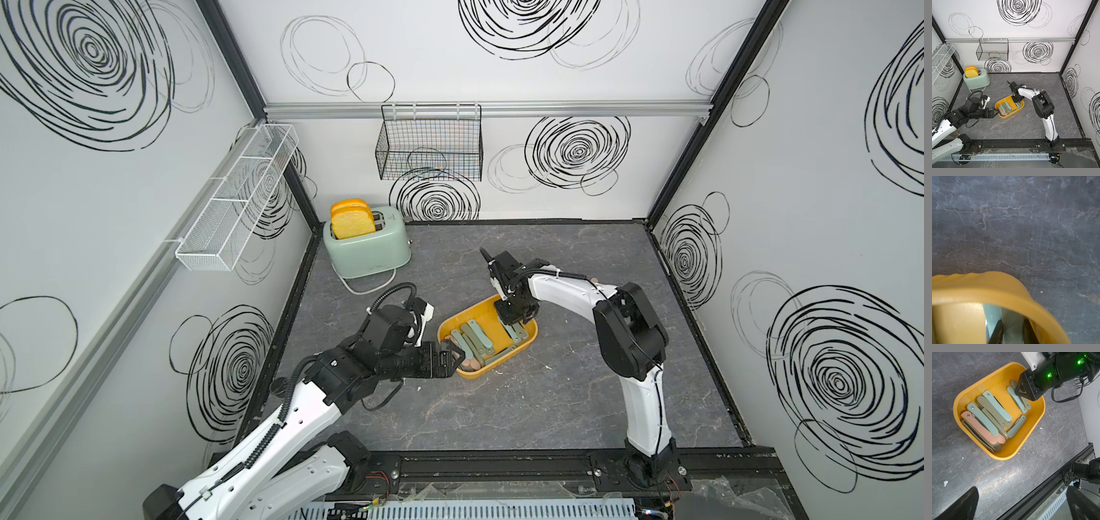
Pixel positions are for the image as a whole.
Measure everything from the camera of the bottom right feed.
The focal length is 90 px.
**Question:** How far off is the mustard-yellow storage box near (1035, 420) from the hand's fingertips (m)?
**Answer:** 0.223 metres

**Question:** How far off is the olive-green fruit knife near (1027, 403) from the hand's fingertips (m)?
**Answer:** 0.281 metres

